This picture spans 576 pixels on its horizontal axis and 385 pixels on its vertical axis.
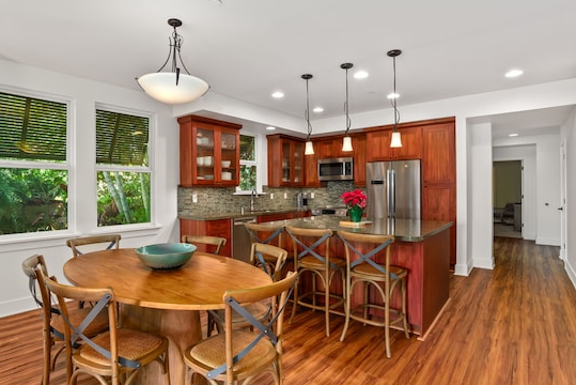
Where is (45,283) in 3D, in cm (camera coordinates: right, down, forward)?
(-122, 46, 163)

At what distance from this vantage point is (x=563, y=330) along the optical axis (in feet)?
10.4

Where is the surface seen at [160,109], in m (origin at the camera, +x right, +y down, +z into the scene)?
(-1.80, -1.17, 4.67)

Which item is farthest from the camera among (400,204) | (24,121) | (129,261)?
(400,204)

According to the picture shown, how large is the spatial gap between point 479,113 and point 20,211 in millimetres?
5819

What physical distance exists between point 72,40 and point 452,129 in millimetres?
4846

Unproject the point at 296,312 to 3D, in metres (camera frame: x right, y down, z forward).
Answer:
(0.08, 1.24, 3.51)

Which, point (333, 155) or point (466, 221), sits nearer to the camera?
point (466, 221)

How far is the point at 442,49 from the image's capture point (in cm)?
326

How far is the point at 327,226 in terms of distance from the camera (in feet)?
11.3

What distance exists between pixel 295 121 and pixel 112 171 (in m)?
3.25

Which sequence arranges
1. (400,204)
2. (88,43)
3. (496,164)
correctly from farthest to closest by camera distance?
(496,164) > (400,204) > (88,43)

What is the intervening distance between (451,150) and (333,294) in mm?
2990

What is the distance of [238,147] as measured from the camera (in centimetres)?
541

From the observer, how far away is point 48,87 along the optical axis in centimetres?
356

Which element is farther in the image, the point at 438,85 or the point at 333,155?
the point at 333,155

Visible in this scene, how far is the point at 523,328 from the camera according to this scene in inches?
126

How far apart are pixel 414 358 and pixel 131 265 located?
7.14 ft

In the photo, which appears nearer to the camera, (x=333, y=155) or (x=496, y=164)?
(x=333, y=155)

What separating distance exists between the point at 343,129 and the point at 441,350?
414cm

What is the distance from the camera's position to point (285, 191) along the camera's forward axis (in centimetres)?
691

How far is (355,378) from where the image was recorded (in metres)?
2.32

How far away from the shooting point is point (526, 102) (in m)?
4.51
